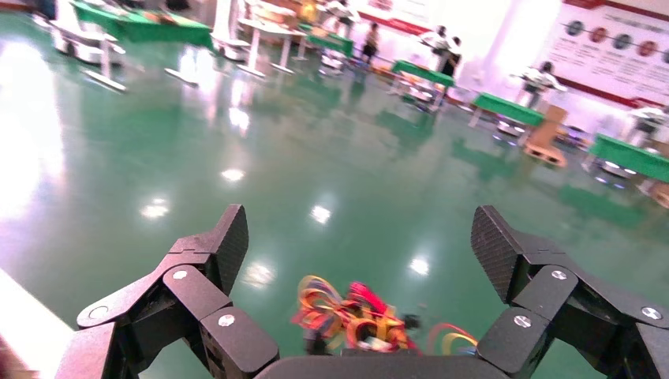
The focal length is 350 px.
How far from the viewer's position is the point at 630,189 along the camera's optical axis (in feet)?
12.691

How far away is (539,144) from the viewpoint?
392.9 centimetres

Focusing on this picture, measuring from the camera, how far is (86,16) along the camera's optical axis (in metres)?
3.422

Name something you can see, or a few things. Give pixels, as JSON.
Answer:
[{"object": "wires", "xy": [348, 315]}]

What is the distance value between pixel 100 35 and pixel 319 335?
441.5 centimetres

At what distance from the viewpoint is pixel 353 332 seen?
0.326 metres

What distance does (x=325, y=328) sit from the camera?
0.333 meters

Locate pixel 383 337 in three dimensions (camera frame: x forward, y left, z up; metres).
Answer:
(0.318, -0.044, -0.134)

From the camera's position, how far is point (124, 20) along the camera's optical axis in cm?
340.8

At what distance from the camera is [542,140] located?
12.833 feet

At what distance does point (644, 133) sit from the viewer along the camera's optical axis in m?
3.855

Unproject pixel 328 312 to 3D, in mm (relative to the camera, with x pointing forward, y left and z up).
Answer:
(346, 8, -120)
